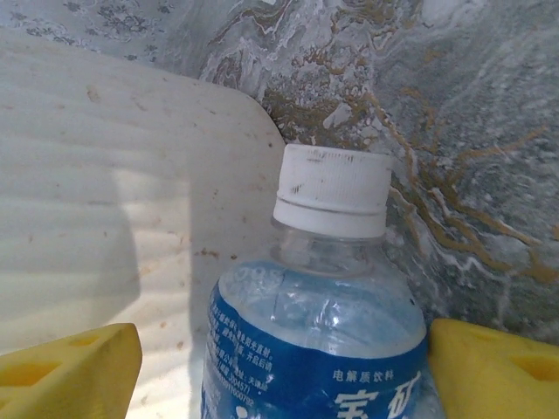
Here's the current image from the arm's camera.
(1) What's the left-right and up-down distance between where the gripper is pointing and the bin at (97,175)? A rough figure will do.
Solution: left 6 centimeters, up 4 centimeters
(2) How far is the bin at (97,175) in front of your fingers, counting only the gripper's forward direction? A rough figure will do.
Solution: 3 centimeters
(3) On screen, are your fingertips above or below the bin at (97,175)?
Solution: below
